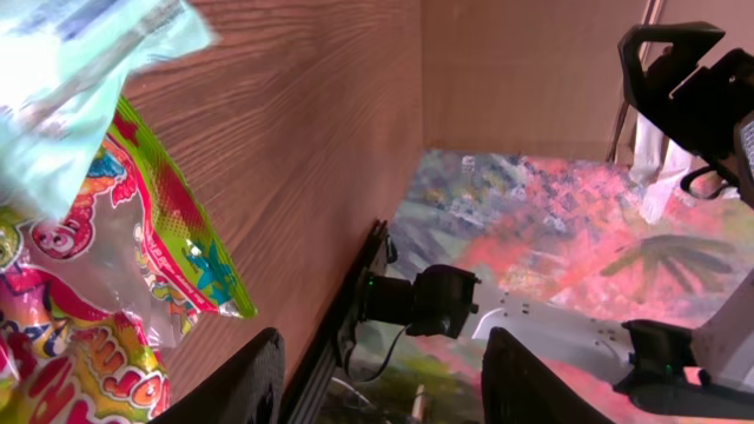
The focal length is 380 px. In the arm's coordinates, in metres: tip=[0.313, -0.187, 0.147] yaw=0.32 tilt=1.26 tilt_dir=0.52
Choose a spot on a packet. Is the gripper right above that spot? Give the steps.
Packet: at (116, 272)
Spot straight below the gripper: (40, 277)
Error right in the picture ~ 0.024 m
Error up in the picture ~ -0.008 m
Picture right, in the arm's axes = (cos(yaw), sin(yaw)) = (cos(0.32), sin(0.32)) = (0.949, 0.315)
Picture up, in the arm's axes = (-sin(yaw), cos(yaw)) = (-0.315, 0.949)
Move = error right * picture right + error up * picture up = 0.024 * (0.949, 0.315) + (-0.008) * (-0.315, 0.949) = (0.025, 0.000) m
New position = tip + move = (0.313, -0.187) + (0.025, 0.000) = (0.338, -0.187) m
Distance to move = sqrt(0.025**2 + 0.000**2) = 0.025 m
Lined up (within 0.02 m)? 0.025 >= 0.02, so no
